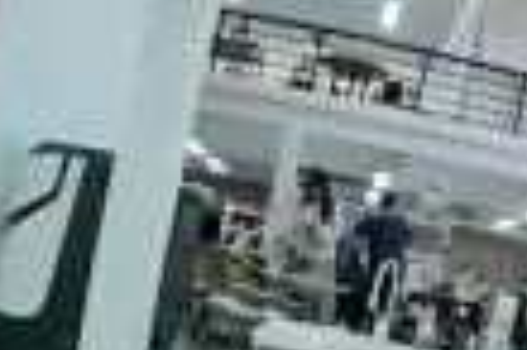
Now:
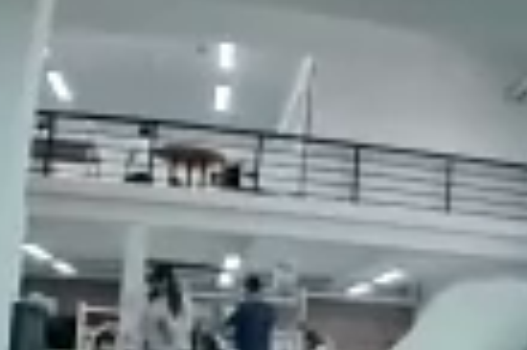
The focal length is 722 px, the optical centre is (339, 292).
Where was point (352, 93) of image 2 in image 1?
out of view
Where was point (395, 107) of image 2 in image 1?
out of view
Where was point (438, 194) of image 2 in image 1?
out of view
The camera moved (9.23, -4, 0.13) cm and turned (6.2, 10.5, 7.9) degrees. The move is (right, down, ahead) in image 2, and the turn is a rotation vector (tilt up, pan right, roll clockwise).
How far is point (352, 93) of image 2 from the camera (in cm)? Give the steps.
Match in image 1: out of view, so can't triangulate
Depth ≈ 424.3 cm
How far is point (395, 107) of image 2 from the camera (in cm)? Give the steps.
Match in image 1: out of view, so can't triangulate
Depth ≈ 428.5 cm
